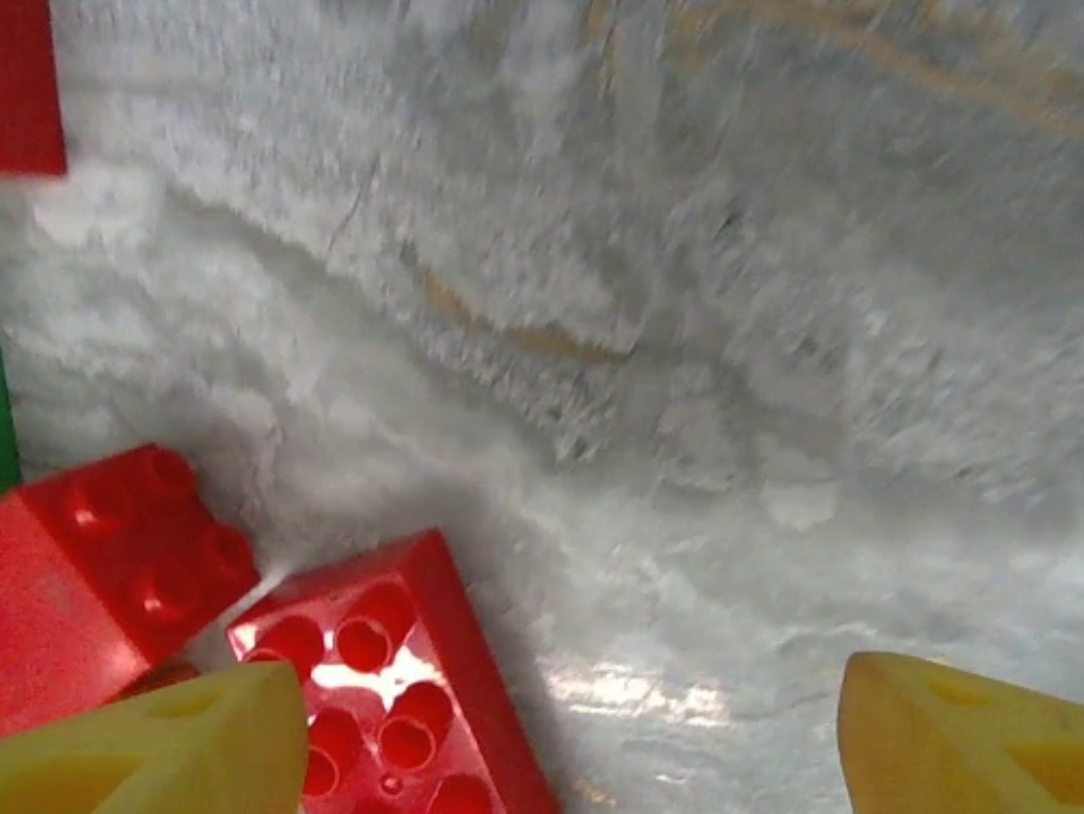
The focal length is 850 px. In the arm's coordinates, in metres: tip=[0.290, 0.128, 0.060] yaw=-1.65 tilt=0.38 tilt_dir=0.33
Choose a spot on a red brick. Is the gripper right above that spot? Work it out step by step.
Red brick: at (411, 726)
Where the gripper would land: (614, 571)
Error right in the image ≈ -0.029 m
Error up in the image ≈ -0.020 m
Image right, in the arm's axes = (cos(yaw), sin(yaw)) = (cos(-1.65), sin(-1.65)) = (-0.079, -0.997)
Image up, in the arm's axes = (-sin(yaw), cos(yaw)) = (0.997, -0.079)
Move = error right × image right + error up × image up = -0.029 × (-0.079, -0.997) + (-0.020) × (0.997, -0.079) = (-0.018, 0.030) m
New position = tip + move = (0.290, 0.128) + (-0.018, 0.030) = (0.272, 0.158) m
Distance to move = √((-0.018)² + 0.030²) = 0.035 m
Lined up (within 0.02 m)? 0.035 ≥ 0.02, so no
